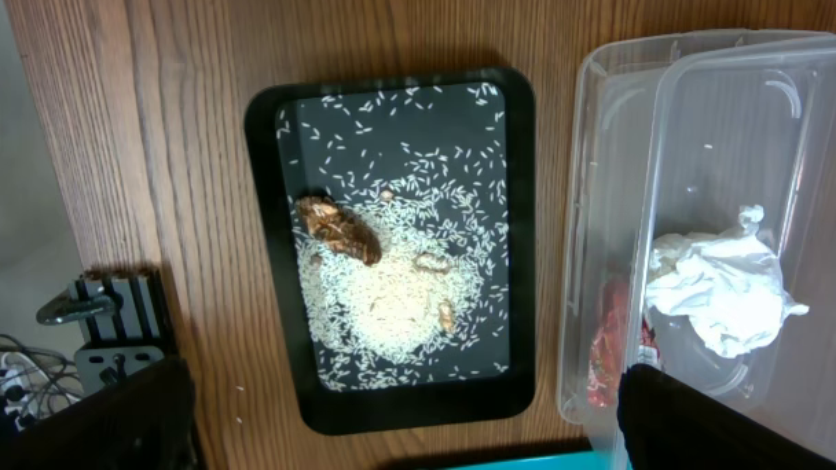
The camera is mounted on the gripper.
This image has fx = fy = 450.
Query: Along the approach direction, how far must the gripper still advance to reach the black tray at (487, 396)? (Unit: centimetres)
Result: around 21.5 centimetres
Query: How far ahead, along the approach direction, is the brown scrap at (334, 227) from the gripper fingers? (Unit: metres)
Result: around 0.221 metres
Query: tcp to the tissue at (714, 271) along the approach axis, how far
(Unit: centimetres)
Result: around 19.3 centimetres
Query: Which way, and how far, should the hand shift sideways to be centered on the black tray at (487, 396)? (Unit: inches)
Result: right by 2.7 inches
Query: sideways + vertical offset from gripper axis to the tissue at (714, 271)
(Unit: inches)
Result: right by 8.4 inches / down by 3.7 inches
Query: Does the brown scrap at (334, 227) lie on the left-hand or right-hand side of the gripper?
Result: left
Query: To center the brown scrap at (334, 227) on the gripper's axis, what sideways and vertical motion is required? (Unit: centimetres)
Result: left by 5.3 centimetres / down by 7.4 centimetres
